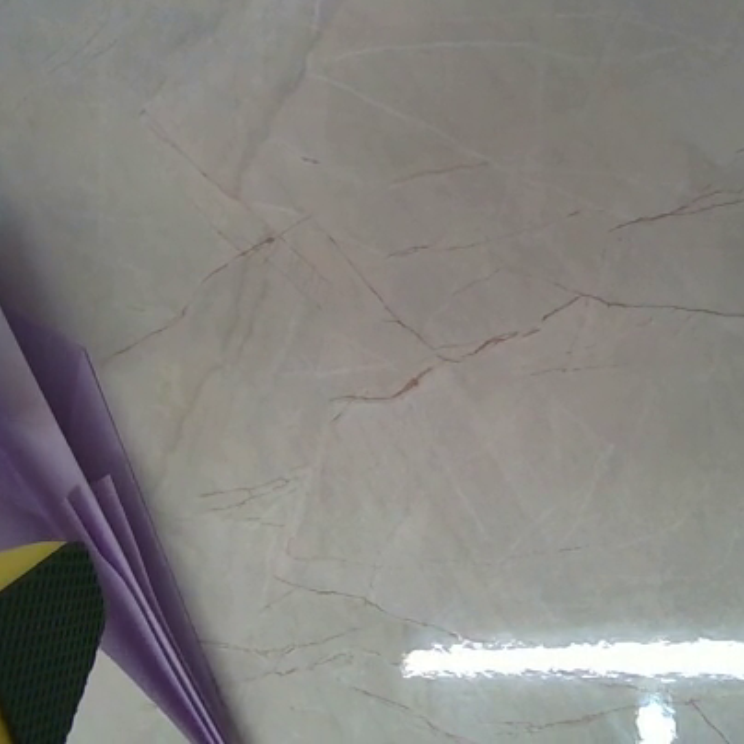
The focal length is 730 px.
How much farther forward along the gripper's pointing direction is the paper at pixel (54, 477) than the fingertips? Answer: 4.2 in.
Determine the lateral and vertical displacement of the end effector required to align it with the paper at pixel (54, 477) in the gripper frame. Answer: Left by 4.7 in; down by 2.9 in.
